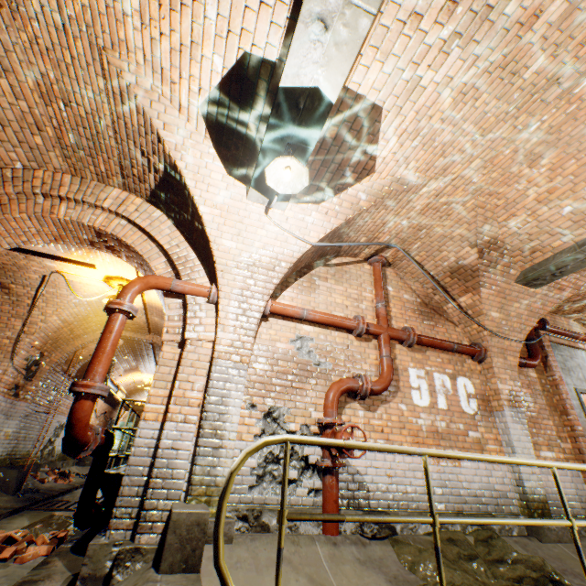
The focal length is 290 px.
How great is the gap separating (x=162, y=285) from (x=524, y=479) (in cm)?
627

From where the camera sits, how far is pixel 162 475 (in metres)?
3.18

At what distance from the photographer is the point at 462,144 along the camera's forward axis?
12.1ft

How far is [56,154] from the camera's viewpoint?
13.7ft

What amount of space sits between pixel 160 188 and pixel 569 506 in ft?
27.5

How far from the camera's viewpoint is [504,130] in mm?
3502

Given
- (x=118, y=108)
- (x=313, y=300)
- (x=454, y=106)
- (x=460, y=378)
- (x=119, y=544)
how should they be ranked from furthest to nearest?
1. (x=460, y=378)
2. (x=313, y=300)
3. (x=118, y=108)
4. (x=454, y=106)
5. (x=119, y=544)

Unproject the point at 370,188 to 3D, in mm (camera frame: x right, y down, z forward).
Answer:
(1108, -1501, 4195)

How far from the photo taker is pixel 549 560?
380 centimetres

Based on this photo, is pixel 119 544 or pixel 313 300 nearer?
pixel 119 544

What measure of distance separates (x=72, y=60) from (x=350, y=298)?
481cm

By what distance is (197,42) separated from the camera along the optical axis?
283cm

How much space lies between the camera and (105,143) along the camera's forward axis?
13.1 ft

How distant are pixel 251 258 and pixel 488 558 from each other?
4.74 meters

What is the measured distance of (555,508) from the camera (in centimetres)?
479

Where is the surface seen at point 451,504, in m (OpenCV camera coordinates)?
(2.30, 3.05, 4.23)

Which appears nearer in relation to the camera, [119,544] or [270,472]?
[119,544]

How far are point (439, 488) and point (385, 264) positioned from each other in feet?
12.3

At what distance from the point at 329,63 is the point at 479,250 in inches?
155

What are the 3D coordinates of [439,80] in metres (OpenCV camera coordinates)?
(1.50, -2.18, 2.99)

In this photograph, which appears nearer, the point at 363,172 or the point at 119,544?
the point at 119,544

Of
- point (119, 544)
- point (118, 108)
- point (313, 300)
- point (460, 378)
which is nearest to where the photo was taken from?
point (119, 544)

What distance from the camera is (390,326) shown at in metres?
5.34
